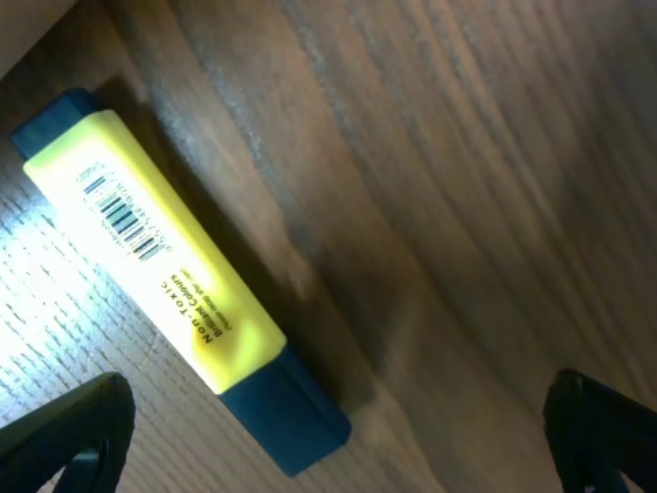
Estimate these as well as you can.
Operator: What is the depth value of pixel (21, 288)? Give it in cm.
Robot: Approx. 12.5 centimetres
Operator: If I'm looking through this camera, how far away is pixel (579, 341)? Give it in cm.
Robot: Approx. 14.0 centimetres
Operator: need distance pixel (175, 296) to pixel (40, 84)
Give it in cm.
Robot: Approx. 6.4 centimetres
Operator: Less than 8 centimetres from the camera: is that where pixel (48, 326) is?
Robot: No
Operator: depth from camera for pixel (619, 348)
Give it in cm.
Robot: Approx. 14.1 centimetres
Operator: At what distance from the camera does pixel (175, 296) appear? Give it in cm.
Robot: Approx. 11.3 centimetres
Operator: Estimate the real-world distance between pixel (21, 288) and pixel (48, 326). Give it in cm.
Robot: Approx. 1.3 centimetres
